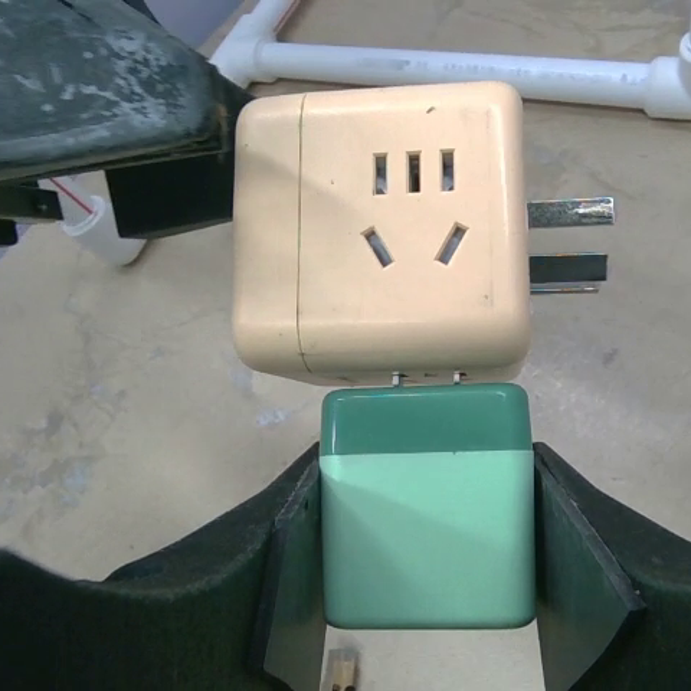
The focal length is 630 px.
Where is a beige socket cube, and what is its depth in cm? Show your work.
Position in the image: (385, 274)
Opposite edges: (235, 238), (526, 230)
Size in pixels = sqrt((526 - 235)^2 + (238 - 230)^2) = 291 px
Real size ≈ 5.4 cm
Depth = focal length * real size / size in pixels = 630 * 5.4 / 291 = 11.7 cm
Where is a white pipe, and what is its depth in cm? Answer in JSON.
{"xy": [685, 87], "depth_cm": 34.5}
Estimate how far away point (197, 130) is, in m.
0.09
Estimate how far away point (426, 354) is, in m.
0.12
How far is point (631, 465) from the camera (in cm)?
29.1
